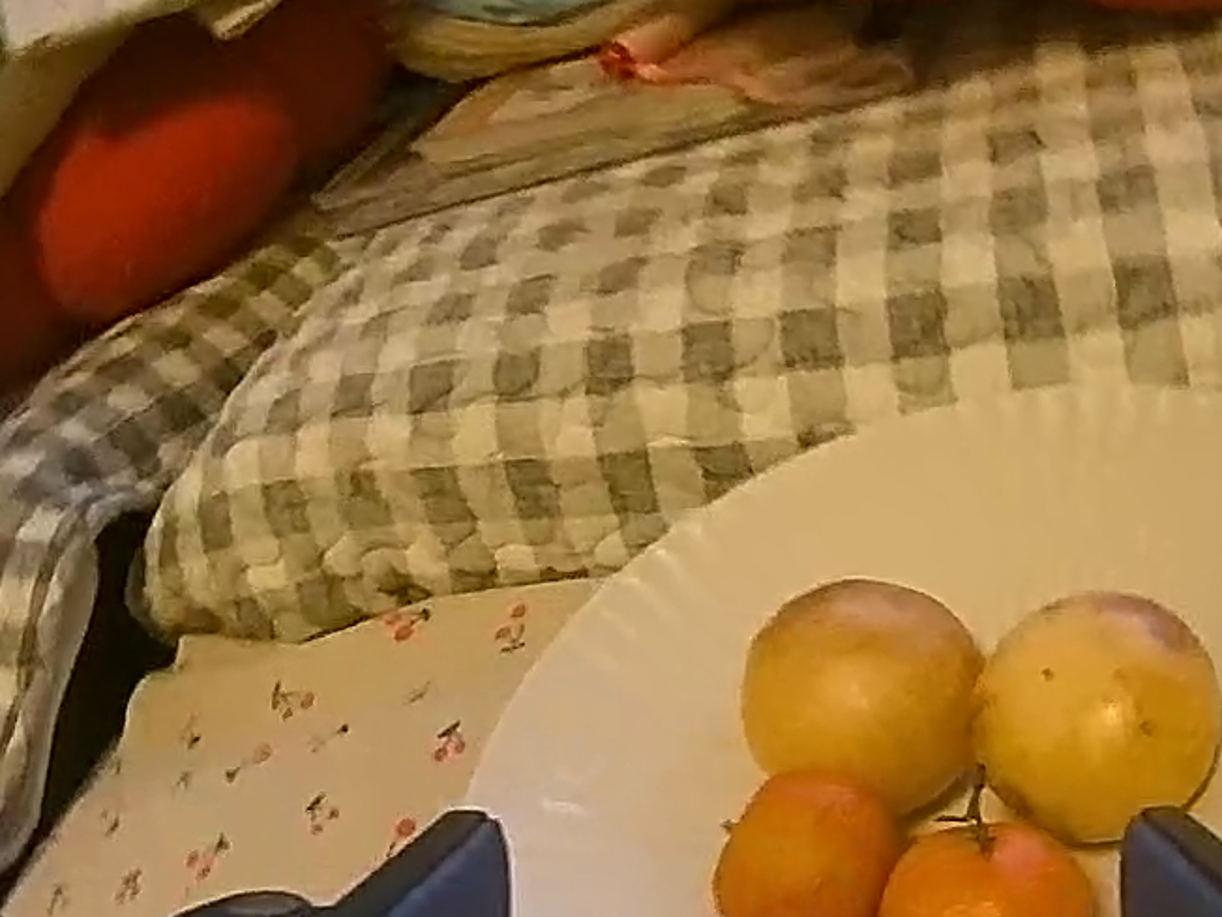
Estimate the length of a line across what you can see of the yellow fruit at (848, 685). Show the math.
True span ≈ 5.1 cm
Opposite edges: (748, 648), (974, 733)
Span in pixels = √((974 - 748)² + (733 - 648)²) = 241 px
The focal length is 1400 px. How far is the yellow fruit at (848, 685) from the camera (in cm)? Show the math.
Distance = focal length · true span / span in pixels = 1400 · 5.1 / 241 = 29.6 cm
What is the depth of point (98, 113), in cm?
55.6
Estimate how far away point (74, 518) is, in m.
0.436
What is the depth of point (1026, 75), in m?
0.441
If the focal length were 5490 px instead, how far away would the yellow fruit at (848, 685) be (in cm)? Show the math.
Distance = focal length · true span / span in pixels = 5490 · 5.1 / 241 = 116.2 cm
